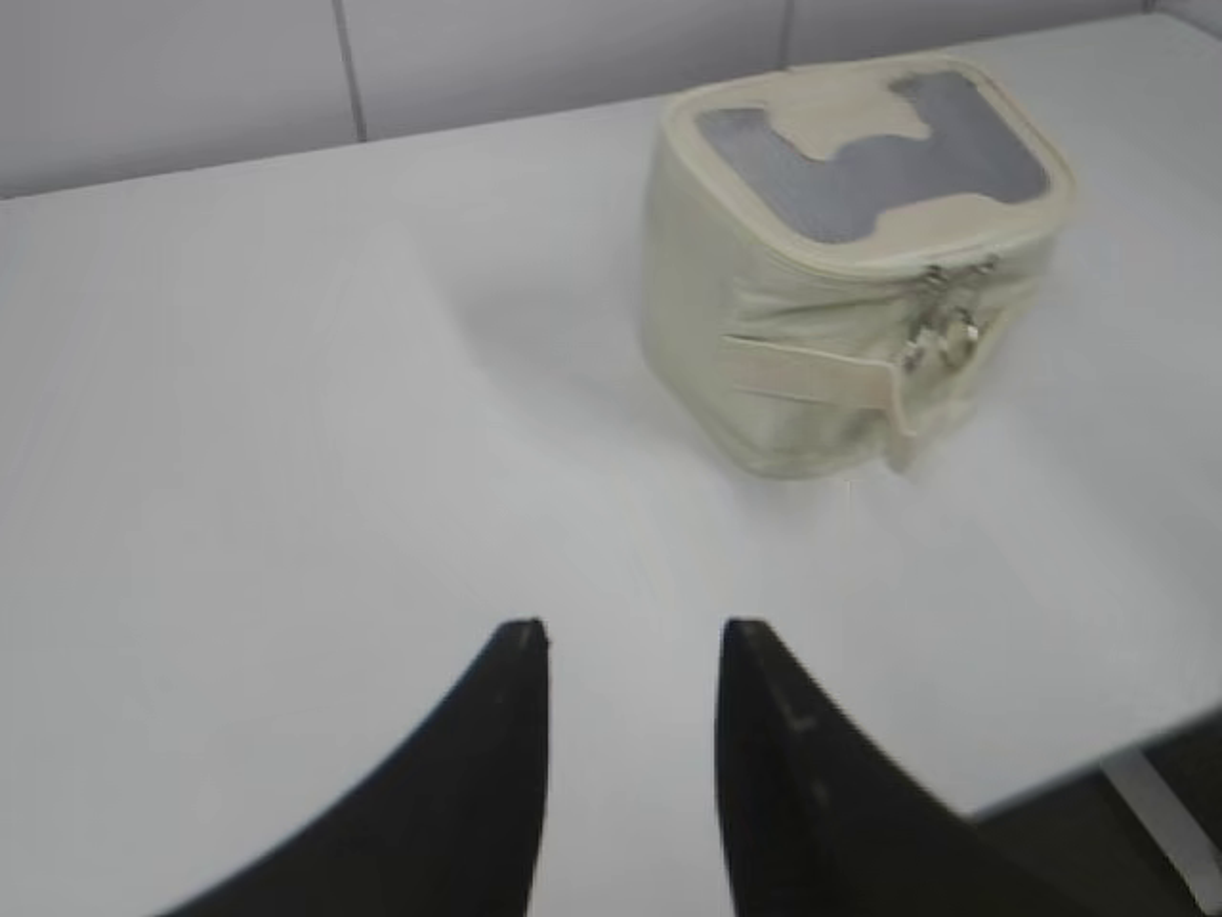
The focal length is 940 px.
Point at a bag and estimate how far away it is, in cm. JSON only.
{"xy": [854, 220], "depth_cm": 39.0}
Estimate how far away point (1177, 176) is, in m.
0.677
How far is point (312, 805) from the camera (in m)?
0.345
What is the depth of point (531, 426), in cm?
48.3
